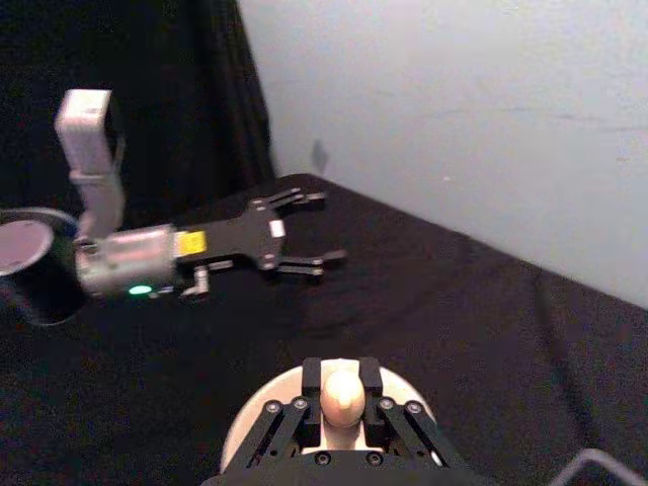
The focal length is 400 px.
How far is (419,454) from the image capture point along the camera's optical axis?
0.114 m

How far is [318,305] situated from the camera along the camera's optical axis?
0.473m

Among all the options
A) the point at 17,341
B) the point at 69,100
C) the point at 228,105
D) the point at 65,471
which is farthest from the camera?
the point at 228,105

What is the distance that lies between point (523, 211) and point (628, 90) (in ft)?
0.533

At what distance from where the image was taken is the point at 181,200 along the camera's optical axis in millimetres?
941

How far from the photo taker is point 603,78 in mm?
348

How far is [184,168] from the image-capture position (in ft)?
3.023

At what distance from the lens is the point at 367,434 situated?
0.133 meters

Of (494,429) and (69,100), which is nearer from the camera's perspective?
(69,100)

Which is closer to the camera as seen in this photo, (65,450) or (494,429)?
(494,429)

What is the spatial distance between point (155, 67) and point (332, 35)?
1.346 feet

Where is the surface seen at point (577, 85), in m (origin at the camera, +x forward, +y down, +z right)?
(0.368, -0.147, 0.238)

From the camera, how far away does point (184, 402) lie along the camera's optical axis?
371mm

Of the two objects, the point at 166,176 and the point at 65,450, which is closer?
the point at 65,450

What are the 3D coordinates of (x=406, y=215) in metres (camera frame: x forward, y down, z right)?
(0.633, -0.045, 0.134)

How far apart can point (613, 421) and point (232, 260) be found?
324 mm

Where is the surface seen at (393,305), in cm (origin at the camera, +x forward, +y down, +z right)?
(45.1, 7.0, 8.1)

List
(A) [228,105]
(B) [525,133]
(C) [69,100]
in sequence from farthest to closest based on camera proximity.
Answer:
(A) [228,105], (B) [525,133], (C) [69,100]

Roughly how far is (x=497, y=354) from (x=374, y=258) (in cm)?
21.5

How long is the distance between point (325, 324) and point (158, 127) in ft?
2.134

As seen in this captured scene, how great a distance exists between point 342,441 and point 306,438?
1.7 centimetres

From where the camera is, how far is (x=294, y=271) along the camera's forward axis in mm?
341

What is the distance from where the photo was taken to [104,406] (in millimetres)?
377
